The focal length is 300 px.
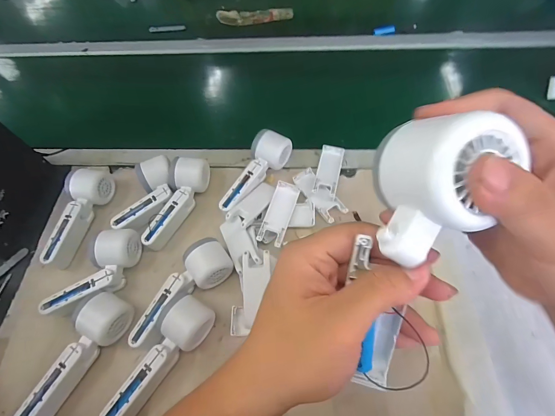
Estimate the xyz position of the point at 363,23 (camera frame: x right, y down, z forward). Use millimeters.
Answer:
(306, -654, 1048)

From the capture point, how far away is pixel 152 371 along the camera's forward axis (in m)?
0.359

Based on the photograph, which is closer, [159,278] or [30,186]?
[159,278]

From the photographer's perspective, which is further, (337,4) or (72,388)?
(337,4)

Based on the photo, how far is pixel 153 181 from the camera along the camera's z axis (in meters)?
0.492

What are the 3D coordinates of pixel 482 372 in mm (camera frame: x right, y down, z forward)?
(254, 204, 367)

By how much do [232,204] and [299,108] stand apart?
0.426 m

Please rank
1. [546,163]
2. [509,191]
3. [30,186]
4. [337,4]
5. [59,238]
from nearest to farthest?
[509,191], [546,163], [59,238], [30,186], [337,4]

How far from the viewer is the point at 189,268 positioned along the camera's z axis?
1.373 ft

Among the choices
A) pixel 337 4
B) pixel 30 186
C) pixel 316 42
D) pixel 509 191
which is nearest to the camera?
pixel 509 191

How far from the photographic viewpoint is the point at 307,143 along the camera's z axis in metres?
0.808

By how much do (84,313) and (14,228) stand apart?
247 mm

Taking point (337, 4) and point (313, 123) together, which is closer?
point (313, 123)

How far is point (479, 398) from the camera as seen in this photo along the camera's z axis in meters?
0.355

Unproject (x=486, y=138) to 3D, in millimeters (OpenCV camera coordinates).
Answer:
(96, -32, 136)

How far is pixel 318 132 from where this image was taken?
79.9cm

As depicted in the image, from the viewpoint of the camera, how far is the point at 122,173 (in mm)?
542

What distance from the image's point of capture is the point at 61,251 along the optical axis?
46.1 cm

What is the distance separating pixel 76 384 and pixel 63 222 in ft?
0.768

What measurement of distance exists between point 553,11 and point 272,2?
0.817 m

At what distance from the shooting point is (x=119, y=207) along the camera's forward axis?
52.3 cm

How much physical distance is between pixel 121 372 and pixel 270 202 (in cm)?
31.2

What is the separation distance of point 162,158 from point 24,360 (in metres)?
0.348
